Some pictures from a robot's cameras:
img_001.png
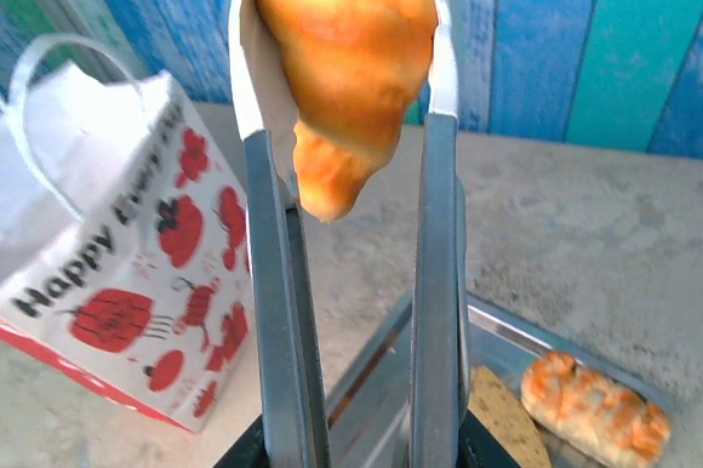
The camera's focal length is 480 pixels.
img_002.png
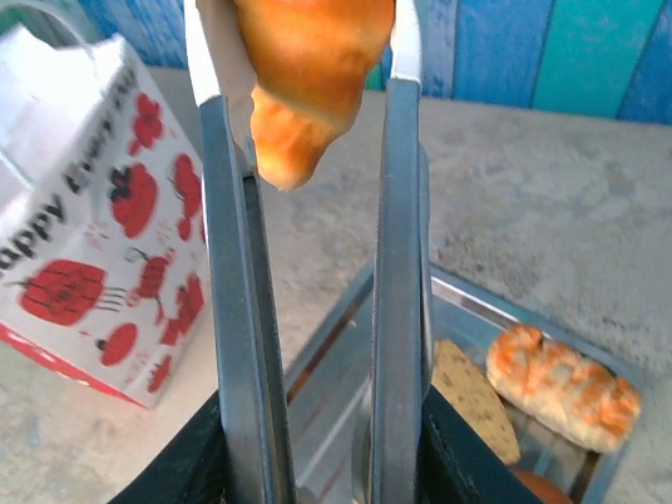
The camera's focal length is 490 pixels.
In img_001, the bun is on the right.
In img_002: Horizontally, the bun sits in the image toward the right.
